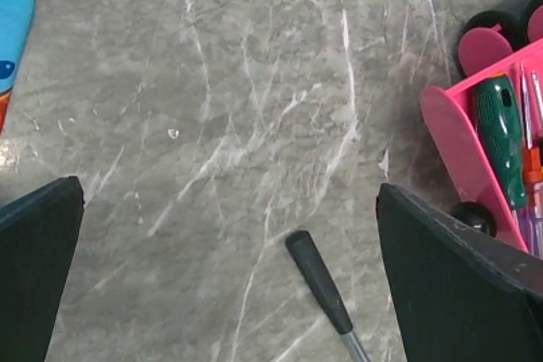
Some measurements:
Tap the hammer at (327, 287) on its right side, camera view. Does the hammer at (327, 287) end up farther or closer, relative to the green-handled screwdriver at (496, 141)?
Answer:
farther
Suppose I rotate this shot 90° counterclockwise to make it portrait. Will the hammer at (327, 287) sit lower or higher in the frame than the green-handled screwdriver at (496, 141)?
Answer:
lower
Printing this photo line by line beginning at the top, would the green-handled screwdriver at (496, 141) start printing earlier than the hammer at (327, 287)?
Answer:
yes
